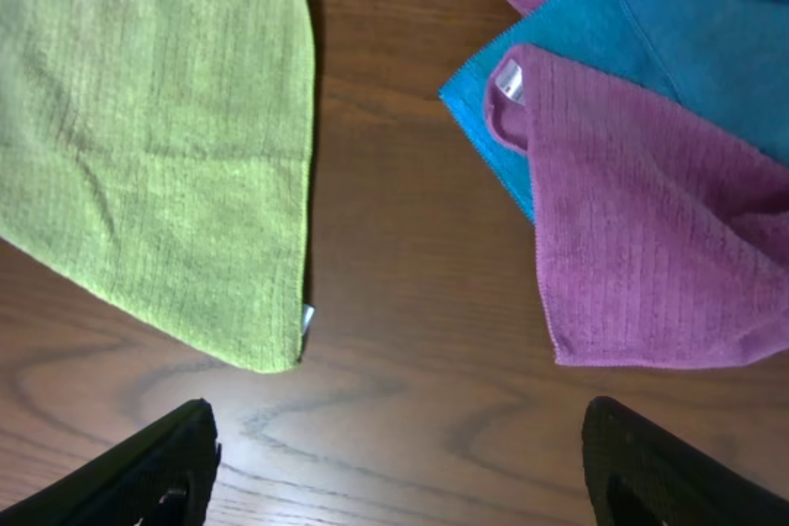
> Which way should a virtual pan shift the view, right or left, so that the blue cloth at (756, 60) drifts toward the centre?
right
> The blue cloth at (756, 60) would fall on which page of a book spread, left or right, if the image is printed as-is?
right
